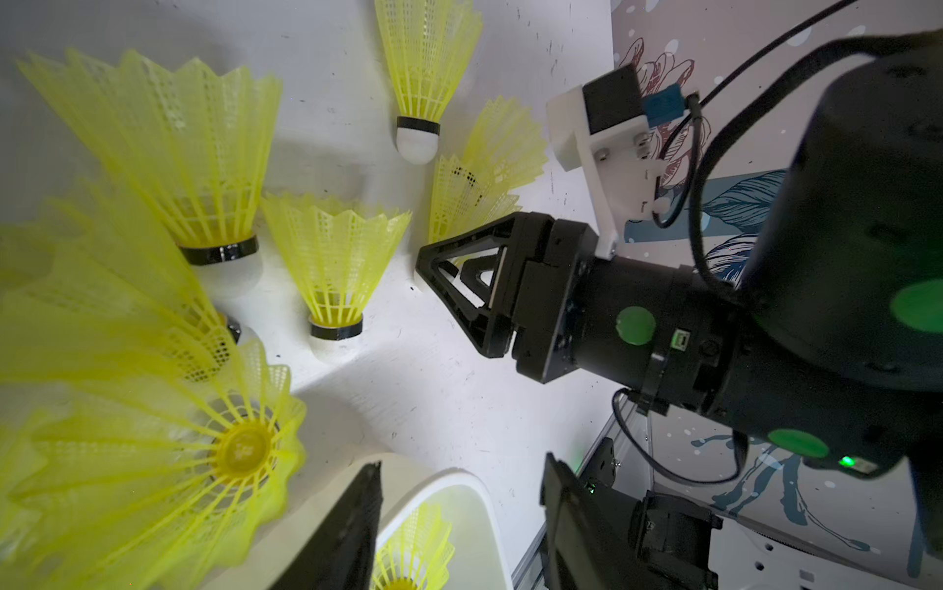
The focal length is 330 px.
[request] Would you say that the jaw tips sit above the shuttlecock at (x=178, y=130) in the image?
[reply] no
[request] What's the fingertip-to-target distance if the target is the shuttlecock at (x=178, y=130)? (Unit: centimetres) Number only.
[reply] 13.0
